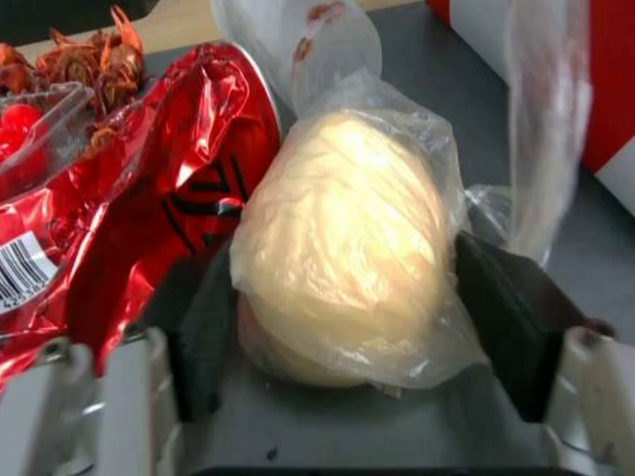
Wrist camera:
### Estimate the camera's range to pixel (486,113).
9.0 in.

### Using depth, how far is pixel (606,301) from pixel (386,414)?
3.7 in.

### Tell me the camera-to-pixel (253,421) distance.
5.0 in.

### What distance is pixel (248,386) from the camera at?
5.3 in.

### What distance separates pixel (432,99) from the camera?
9.6 in.

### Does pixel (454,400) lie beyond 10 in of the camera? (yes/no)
No.

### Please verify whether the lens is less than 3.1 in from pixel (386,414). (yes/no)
No.

